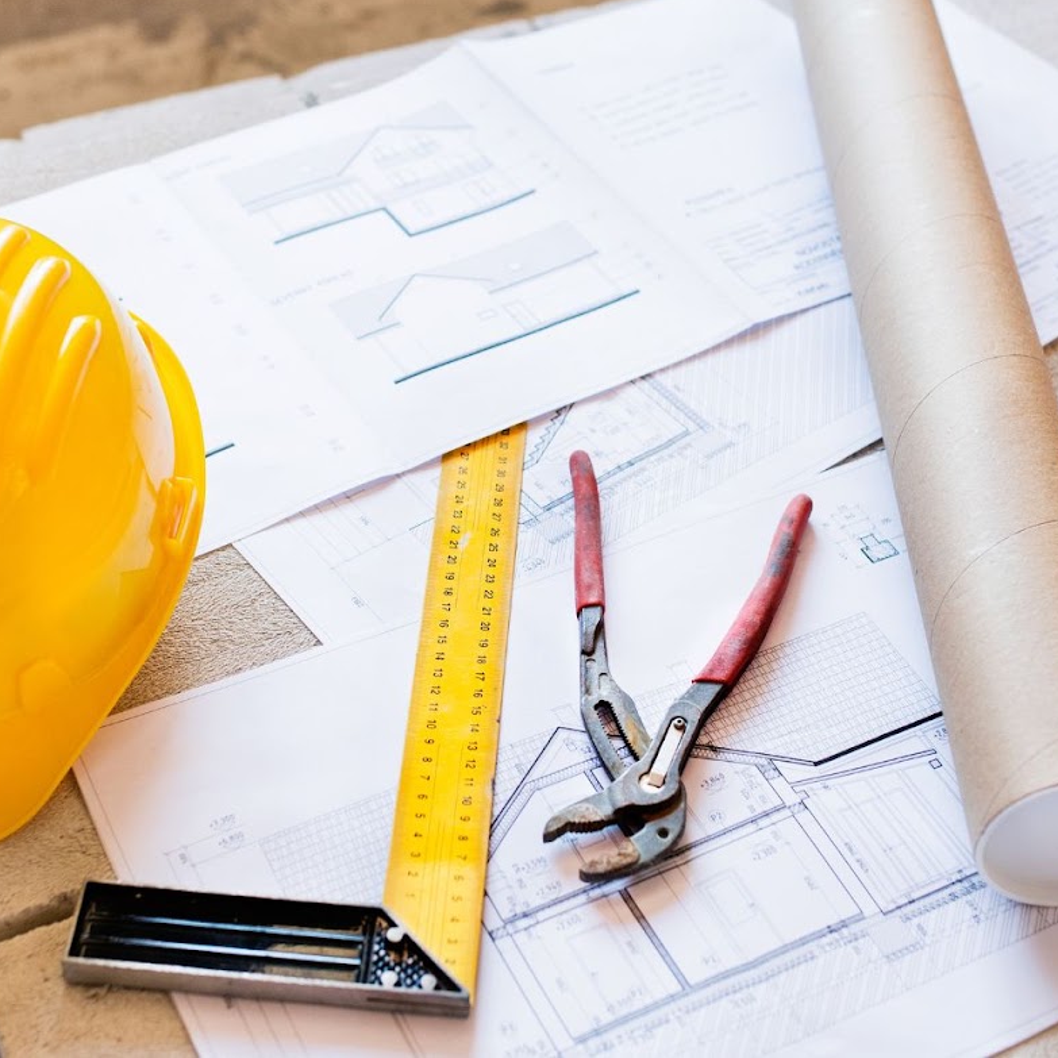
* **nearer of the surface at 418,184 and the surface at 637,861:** surface at 637,861
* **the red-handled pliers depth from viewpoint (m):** 1.112
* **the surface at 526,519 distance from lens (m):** 1.223
